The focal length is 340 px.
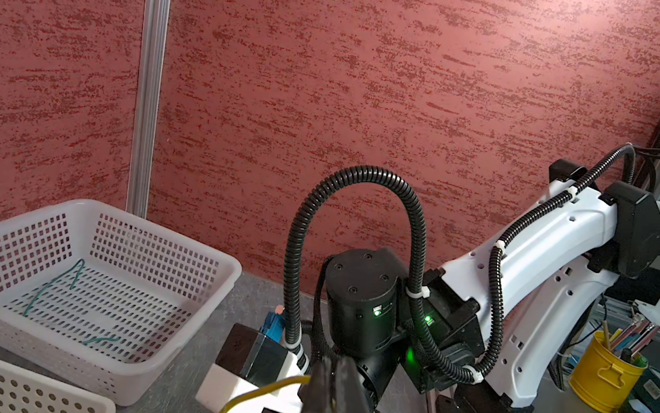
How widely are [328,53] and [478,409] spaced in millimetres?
611

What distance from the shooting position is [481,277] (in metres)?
0.344

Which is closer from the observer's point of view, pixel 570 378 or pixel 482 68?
pixel 482 68

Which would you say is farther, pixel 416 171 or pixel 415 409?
pixel 416 171

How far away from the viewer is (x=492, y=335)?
33.5 centimetres

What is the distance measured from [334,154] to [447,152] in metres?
0.236

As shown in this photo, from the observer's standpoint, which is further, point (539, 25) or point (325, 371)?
point (539, 25)

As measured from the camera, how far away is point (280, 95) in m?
0.725

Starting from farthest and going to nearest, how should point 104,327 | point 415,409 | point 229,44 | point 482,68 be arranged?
1. point 229,44
2. point 482,68
3. point 415,409
4. point 104,327

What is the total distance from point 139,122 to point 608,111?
3.155 ft

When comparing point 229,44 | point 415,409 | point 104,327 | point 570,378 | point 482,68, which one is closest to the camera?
point 104,327

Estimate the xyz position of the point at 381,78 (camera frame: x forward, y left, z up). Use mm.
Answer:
(680, -103, 242)

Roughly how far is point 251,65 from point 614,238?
663 mm

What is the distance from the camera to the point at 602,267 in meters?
0.385

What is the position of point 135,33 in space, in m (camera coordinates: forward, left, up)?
(0.685, 0.397, 0.331)

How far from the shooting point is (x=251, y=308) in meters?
0.689

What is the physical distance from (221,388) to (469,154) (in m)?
0.635

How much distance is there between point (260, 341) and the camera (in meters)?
0.215

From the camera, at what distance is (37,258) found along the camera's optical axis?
0.582m

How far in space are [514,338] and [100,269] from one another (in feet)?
2.283

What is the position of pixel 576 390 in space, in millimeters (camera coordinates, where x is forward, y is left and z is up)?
(735, -512, -354)

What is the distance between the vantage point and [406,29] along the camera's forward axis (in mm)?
644

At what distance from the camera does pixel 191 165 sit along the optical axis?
811mm
